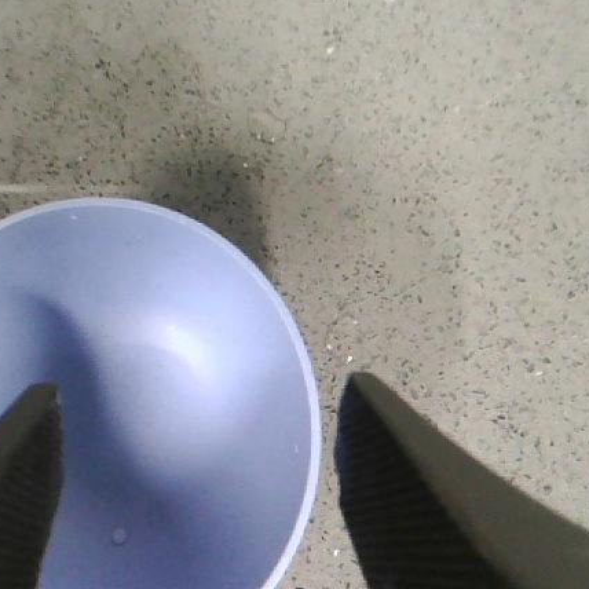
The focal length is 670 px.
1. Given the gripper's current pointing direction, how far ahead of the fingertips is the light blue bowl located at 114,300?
15.8 centimeters
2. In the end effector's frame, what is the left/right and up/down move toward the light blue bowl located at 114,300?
Left: 3.6 centimeters, down: 5.0 centimeters
